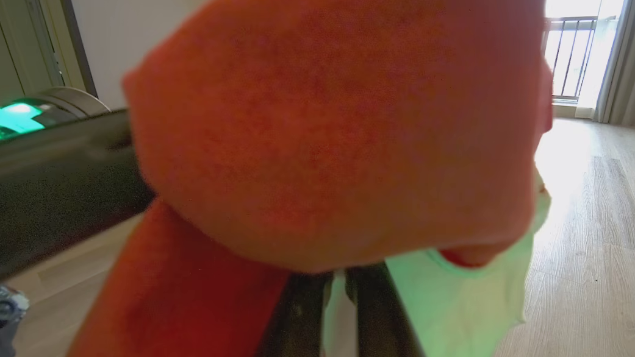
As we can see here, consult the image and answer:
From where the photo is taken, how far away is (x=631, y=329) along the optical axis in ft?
2.145

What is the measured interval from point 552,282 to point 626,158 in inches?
59.78

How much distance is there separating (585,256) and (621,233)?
0.855 ft

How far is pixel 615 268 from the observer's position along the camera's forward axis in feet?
2.748

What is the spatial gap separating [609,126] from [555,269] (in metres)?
2.486

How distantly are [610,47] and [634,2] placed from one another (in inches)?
15.08

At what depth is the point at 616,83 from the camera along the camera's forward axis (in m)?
2.437

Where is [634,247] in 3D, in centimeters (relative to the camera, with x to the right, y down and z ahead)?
(105.9, 23.2, 92.4)

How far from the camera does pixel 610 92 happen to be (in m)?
2.480

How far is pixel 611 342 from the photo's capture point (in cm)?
63.0

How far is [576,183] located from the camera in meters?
1.395

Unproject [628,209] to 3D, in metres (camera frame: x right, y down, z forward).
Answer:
(1.281, 0.132, 1.140)

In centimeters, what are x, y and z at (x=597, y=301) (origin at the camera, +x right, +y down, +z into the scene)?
(73.0, 32.4, 73.5)

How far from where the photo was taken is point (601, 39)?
2.496 m

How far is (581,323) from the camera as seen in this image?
26.86 inches

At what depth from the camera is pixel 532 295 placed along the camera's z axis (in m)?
0.774
